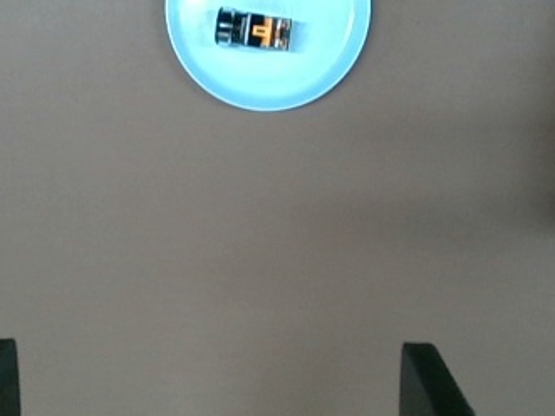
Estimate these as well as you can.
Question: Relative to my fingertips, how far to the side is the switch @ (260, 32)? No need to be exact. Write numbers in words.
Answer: Right: nineteen millimetres.

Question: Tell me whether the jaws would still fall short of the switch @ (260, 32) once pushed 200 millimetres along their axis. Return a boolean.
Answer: True

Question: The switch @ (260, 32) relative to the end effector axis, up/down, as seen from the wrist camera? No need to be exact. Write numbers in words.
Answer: Up: one hundred fourteen millimetres.

